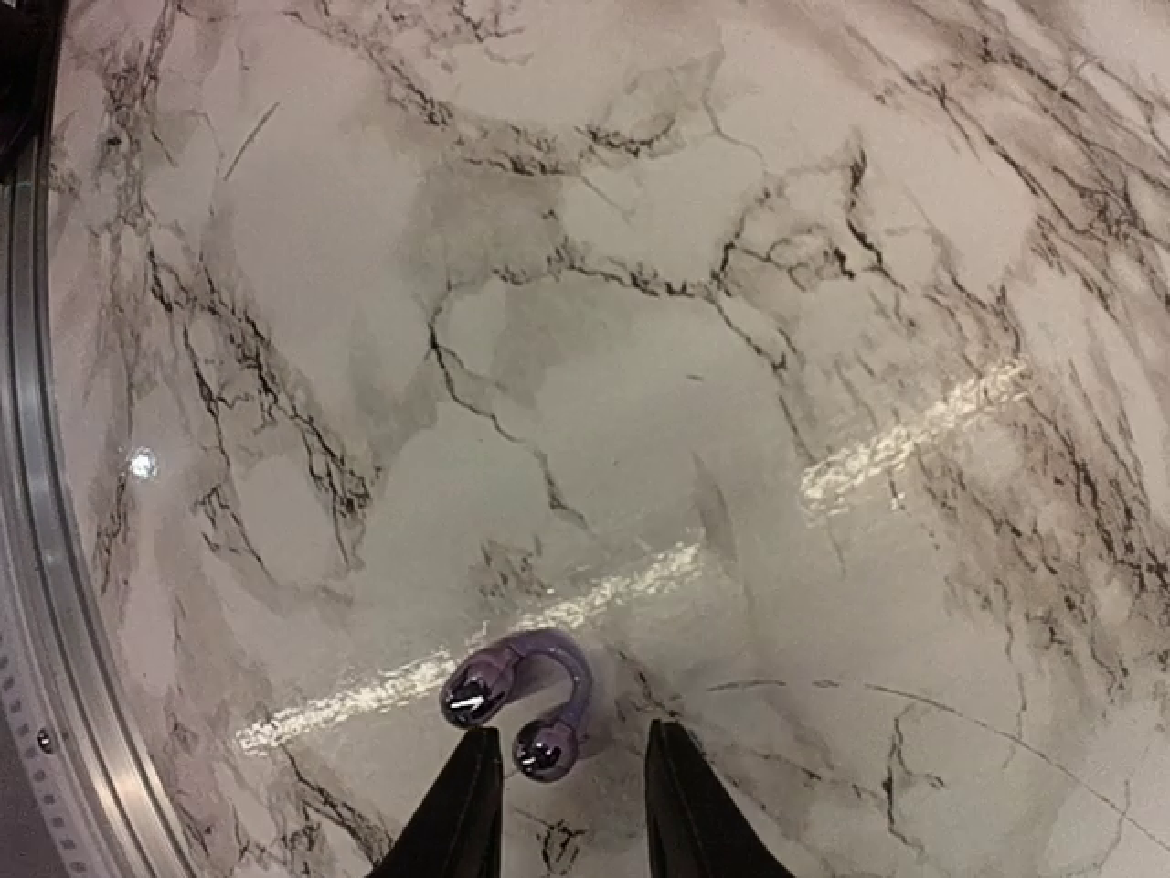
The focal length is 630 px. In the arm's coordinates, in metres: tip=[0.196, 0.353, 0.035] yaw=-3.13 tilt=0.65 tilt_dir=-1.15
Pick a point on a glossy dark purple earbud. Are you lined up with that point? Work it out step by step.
Glossy dark purple earbud: at (481, 685)
Going straight down, the gripper lands at: (608, 715)
Error right in the image ≈ -0.020 m
Error up in the image ≈ 0.008 m
Image right, in the arm's axes = (cos(yaw), sin(yaw)) = (cos(-3.13), sin(-3.13)) = (-1.000, -0.012)
Image up, in the arm's axes = (-sin(yaw), cos(yaw)) = (0.012, -1.000)
Move = error right × image right + error up × image up = -0.020 × (-1.000, -0.012) + 0.008 × (0.012, -1.000) = (0.020, -0.008) m
Target = tip + move = (0.196, 0.353) + (0.020, -0.008) = (0.216, 0.345) m
Distance to move = √(0.020² + (-0.008)²) = 0.022 m
Lined up (within 0.02 m)? 0.022 ≥ 0.02, so no
